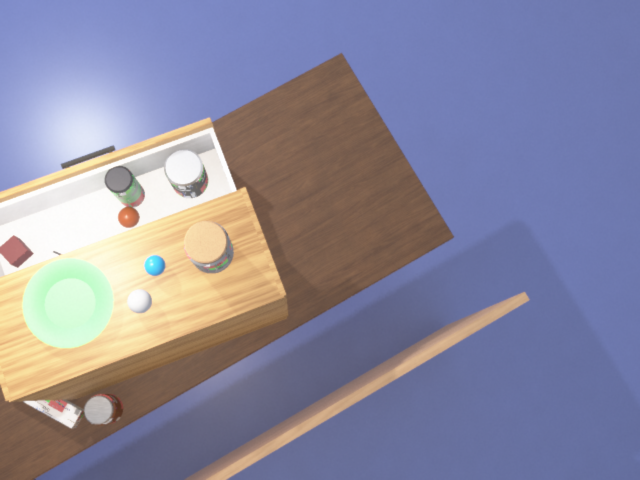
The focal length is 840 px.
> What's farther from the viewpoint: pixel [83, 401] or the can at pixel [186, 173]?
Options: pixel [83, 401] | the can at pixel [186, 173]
pixel [83, 401]
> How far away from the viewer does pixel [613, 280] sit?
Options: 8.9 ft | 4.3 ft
8.9 ft
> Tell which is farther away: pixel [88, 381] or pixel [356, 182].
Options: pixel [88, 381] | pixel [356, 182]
pixel [356, 182]
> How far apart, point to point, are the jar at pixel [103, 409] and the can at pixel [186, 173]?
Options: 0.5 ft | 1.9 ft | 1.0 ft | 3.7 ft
1.9 ft
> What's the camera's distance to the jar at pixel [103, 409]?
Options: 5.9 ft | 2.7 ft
5.9 ft
